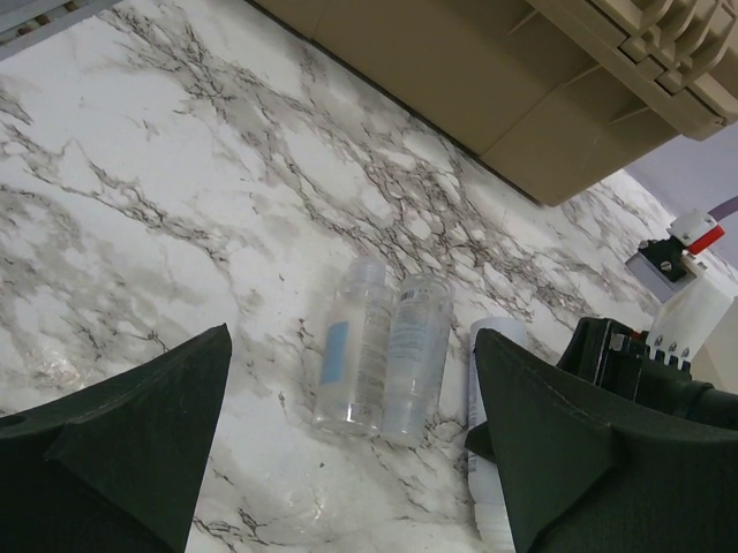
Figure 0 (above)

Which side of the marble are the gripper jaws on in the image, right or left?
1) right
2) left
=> 1
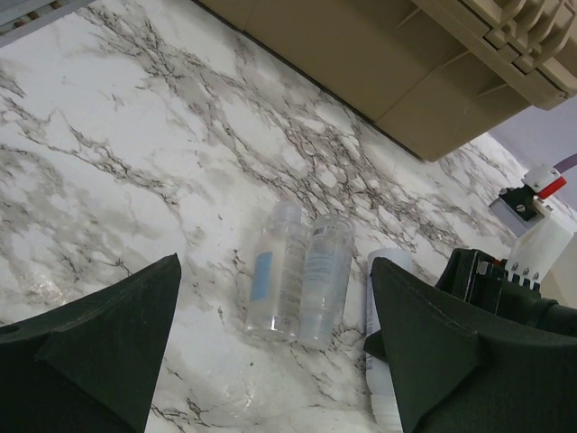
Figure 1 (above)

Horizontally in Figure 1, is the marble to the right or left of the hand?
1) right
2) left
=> 2
